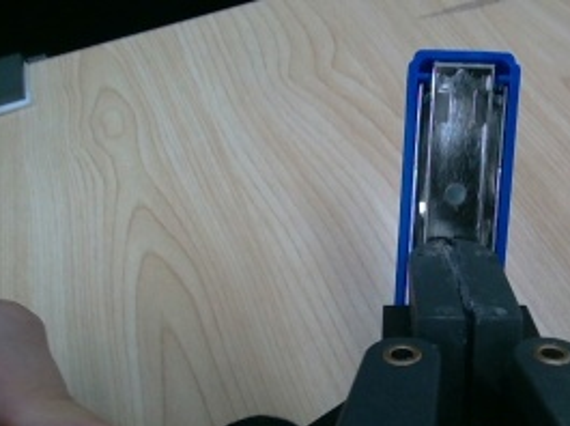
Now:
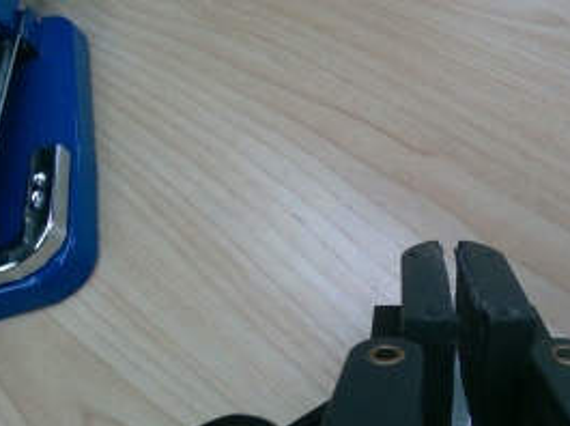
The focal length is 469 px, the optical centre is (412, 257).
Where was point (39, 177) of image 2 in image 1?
out of view
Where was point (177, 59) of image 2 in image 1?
out of view
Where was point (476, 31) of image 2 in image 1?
out of view
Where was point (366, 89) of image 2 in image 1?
out of view
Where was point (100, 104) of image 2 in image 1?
out of view
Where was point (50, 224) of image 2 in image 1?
out of view
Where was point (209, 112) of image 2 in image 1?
out of view
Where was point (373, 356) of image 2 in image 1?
on the gripper
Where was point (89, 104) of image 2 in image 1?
out of view
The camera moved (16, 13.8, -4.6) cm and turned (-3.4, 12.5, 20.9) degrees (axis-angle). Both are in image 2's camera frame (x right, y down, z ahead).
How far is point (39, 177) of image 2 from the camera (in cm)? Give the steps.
In image 1: out of view, so can't triangulate
Estimated depth ≈ 14.5 cm
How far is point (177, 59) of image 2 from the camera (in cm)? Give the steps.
In image 1: out of view, so can't triangulate
Estimated depth ≈ 19.7 cm
